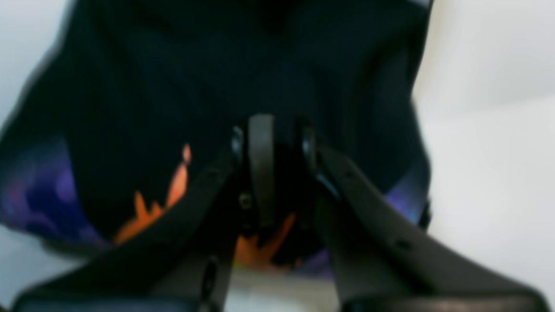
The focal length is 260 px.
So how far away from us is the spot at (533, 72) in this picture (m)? 0.18 m
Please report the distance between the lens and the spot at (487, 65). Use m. 0.19 m
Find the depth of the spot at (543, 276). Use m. 0.17 m
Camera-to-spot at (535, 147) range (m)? 0.18 m
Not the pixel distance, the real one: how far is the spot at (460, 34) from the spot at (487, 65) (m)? 0.03 m
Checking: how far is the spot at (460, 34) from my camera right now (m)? 0.19 m
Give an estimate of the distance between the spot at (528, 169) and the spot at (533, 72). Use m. 0.07 m
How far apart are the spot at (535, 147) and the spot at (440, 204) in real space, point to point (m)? 0.08 m
